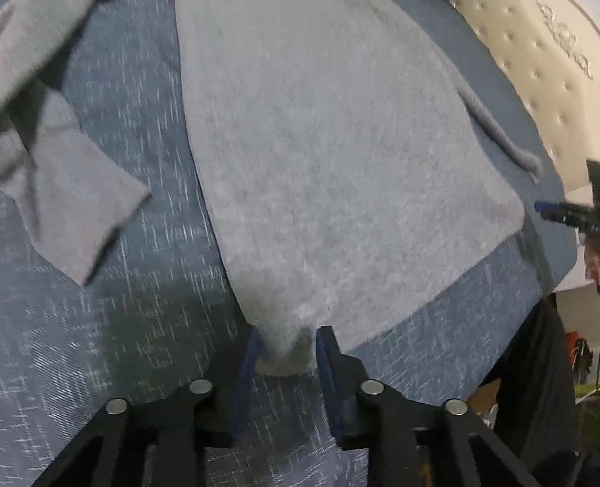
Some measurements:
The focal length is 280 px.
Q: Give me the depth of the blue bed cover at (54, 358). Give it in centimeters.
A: 8.7 cm
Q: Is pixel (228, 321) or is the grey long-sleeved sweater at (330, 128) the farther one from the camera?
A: the grey long-sleeved sweater at (330, 128)
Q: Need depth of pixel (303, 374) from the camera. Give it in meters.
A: 0.144 m
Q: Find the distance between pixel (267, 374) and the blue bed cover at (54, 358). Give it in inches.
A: 4.3 in
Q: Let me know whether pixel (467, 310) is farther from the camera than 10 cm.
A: yes
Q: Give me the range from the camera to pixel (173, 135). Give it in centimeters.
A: 14.5 cm
